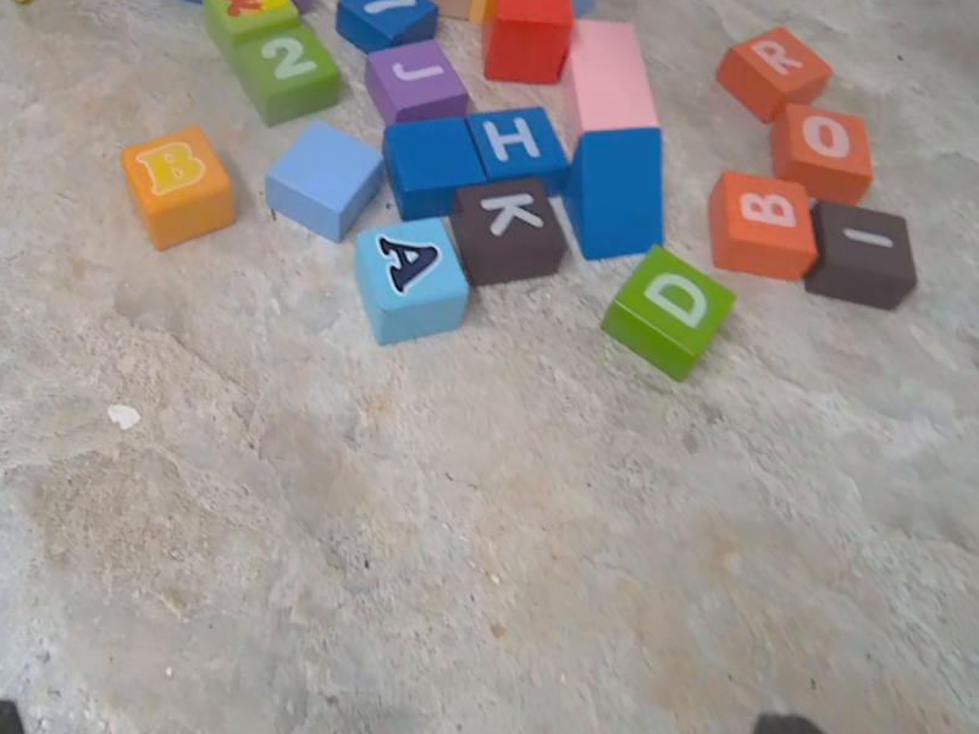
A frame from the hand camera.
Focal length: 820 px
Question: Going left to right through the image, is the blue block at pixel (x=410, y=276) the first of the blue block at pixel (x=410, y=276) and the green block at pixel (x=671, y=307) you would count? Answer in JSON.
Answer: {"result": "yes"}

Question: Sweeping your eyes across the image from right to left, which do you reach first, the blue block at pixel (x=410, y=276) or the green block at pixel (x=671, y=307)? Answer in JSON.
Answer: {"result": "the green block"}

